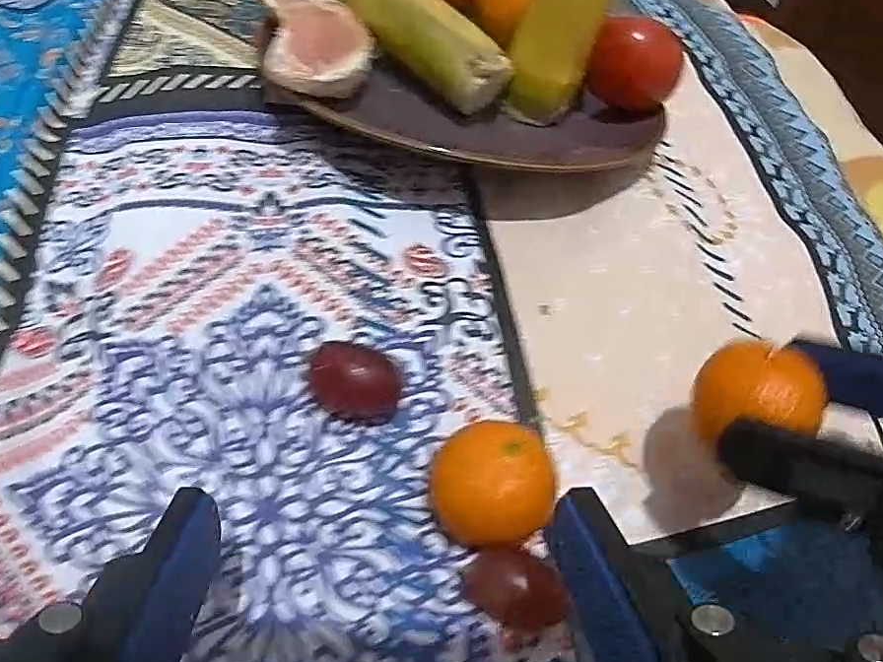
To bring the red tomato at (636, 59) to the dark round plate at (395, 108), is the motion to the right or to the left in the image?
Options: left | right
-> left
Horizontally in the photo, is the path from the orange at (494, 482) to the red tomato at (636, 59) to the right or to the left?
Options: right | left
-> right
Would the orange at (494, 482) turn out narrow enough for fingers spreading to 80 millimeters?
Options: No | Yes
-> Yes
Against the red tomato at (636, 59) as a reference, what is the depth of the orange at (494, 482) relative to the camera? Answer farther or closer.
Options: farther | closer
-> closer
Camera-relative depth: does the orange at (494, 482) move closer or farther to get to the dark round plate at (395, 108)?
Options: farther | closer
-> farther
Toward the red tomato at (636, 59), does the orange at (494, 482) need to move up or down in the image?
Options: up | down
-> up
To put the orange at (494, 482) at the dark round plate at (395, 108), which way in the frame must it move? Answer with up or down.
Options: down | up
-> up
